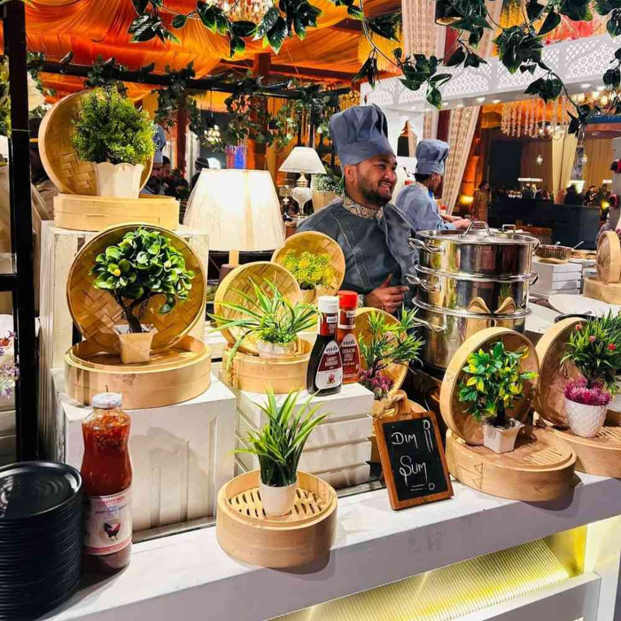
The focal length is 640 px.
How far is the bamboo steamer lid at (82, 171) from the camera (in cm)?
165.8
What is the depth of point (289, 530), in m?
1.23
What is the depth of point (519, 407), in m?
1.56
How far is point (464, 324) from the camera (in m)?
1.88
